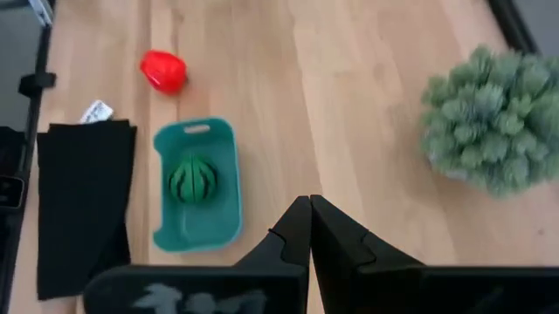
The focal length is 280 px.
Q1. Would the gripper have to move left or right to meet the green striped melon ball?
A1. Hmm, left.

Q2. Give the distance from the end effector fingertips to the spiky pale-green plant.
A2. That's about 0.227 m.

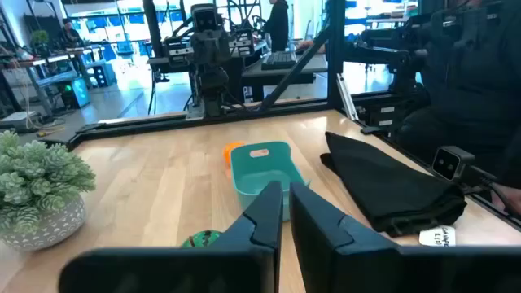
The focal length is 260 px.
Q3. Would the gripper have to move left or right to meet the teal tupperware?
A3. Hmm, left.

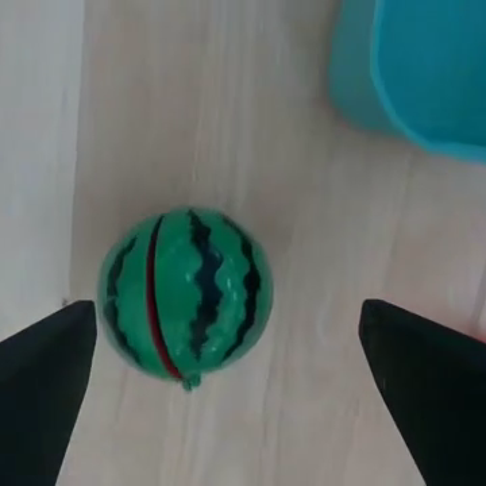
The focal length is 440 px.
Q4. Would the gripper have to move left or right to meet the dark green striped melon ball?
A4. Hmm, left.

